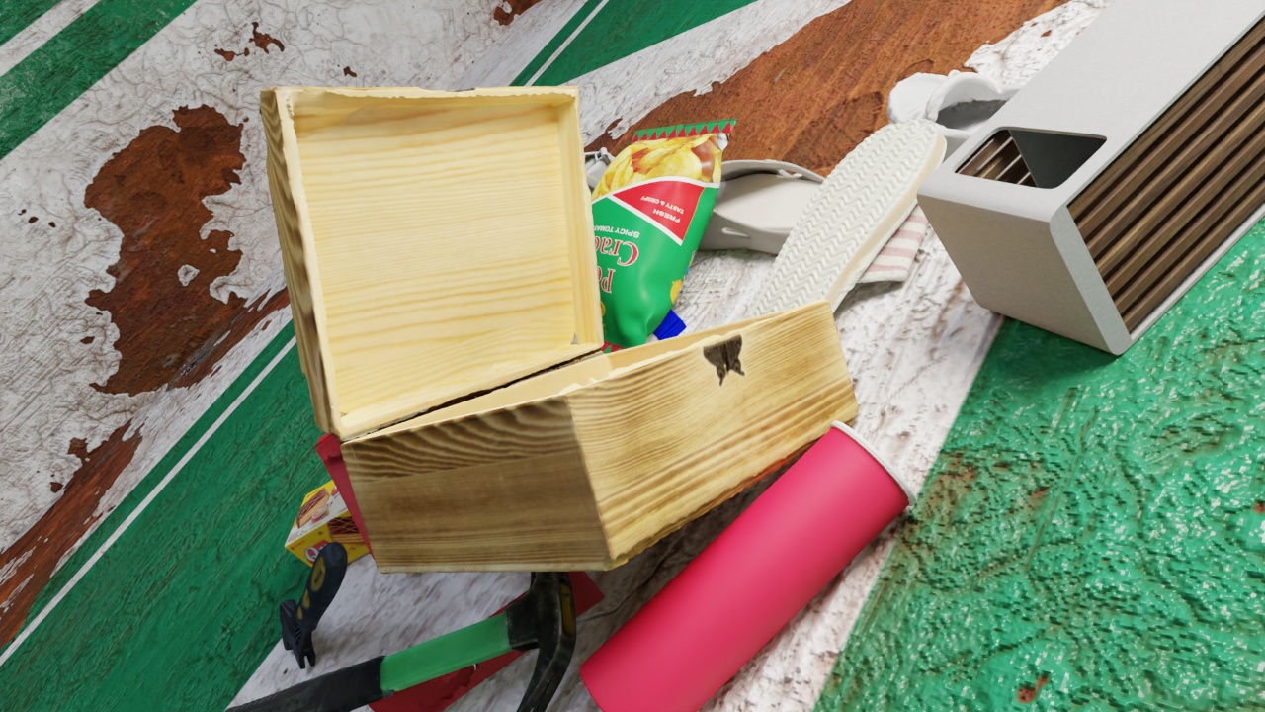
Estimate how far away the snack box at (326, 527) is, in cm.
100.2
